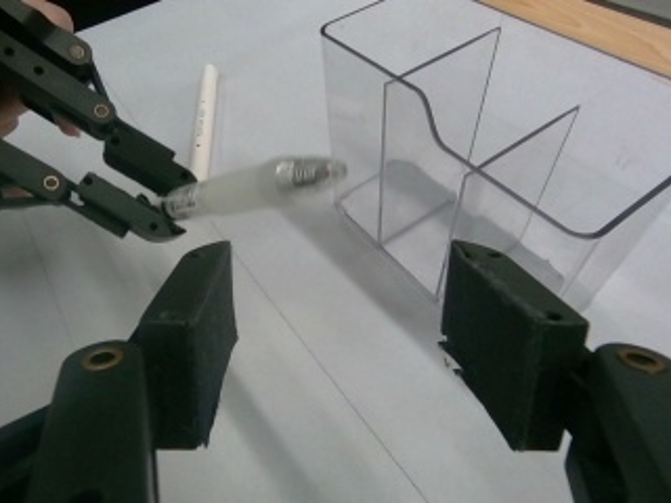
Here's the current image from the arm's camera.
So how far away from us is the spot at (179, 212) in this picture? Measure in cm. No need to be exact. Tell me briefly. The estimated depth of the spot at (179, 212) from the camera is 17 centimeters.
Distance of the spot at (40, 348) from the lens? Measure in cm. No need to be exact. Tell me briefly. From the lens, the spot at (40, 348) is about 21 centimeters away.
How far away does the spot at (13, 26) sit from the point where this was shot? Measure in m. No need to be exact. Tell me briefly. The z-distance from the camera to the spot at (13, 26) is 0.15 meters.
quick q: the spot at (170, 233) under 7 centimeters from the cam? no
